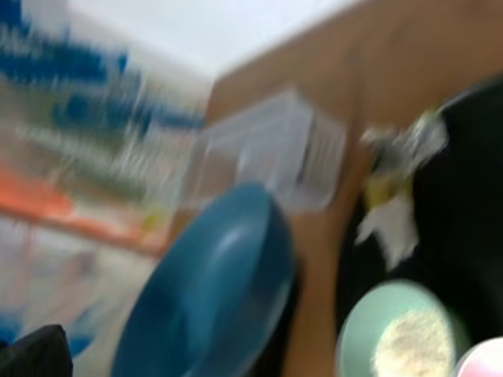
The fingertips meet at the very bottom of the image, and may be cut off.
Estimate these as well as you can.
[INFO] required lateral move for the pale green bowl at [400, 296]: right
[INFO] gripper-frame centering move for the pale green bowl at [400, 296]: right 86 mm, down 167 mm
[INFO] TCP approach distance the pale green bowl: 245 mm
